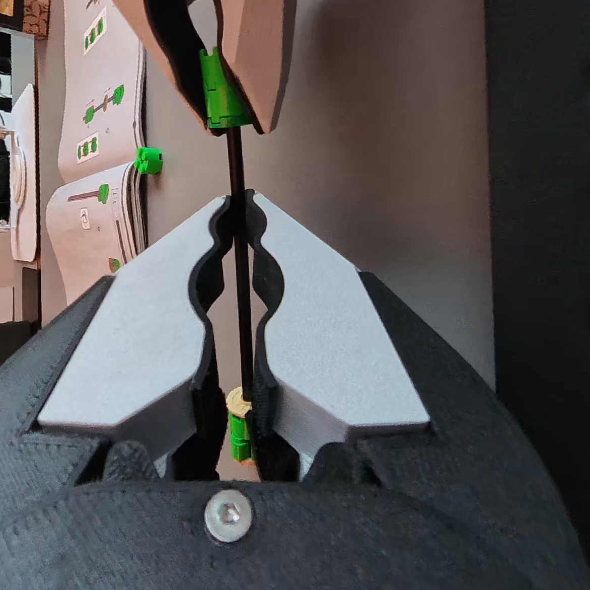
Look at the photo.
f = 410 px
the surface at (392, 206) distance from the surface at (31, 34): 47.2cm
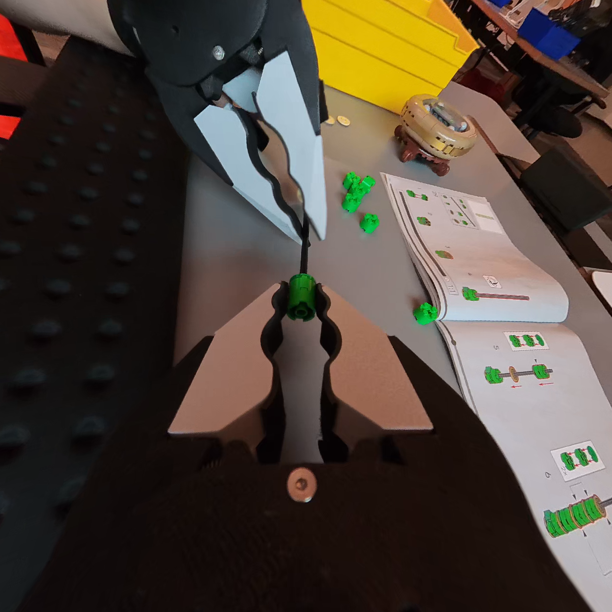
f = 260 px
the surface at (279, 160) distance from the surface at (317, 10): 21.0cm
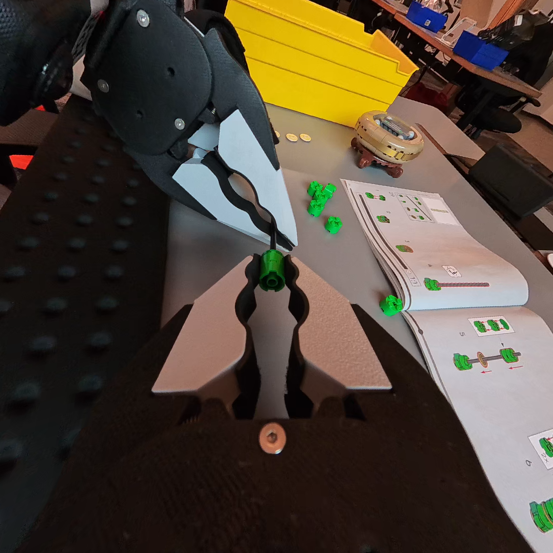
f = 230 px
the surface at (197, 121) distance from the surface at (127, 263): 9.8cm
